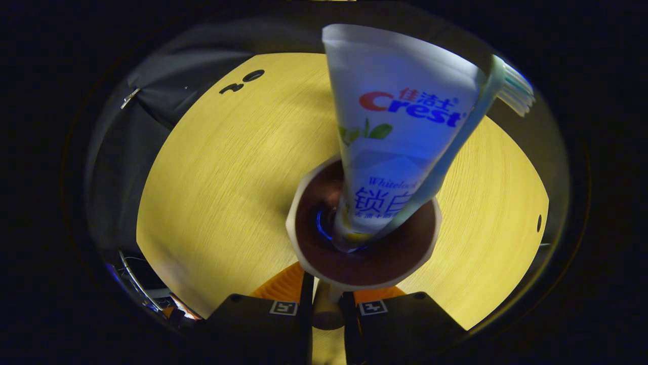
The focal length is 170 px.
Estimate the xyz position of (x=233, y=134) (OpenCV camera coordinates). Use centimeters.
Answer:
(-15.0, -9.9, 22.5)

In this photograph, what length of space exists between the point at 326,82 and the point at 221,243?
331 millimetres

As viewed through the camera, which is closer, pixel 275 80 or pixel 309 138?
pixel 309 138

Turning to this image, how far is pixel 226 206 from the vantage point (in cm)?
19.6

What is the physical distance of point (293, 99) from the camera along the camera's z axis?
22.6 centimetres

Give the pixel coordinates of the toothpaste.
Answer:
(395, 126)

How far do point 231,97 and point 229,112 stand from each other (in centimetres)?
5.6

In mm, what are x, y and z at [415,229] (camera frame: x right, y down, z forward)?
(54, 28, 84)

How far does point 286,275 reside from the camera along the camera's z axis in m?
0.10

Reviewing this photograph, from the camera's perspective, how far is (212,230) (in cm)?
19.1

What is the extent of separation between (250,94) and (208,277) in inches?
15.06

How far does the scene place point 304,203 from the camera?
3.11 inches

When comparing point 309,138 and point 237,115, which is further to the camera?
point 237,115

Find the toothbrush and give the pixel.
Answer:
(448,156)

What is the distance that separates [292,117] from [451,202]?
0.26 meters

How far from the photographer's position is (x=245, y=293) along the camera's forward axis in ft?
0.54

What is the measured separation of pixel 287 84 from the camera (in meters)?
0.24

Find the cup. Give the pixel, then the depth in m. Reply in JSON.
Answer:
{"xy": [362, 238], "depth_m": 0.092}

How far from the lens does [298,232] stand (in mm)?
73

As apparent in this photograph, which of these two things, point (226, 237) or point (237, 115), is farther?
point (237, 115)
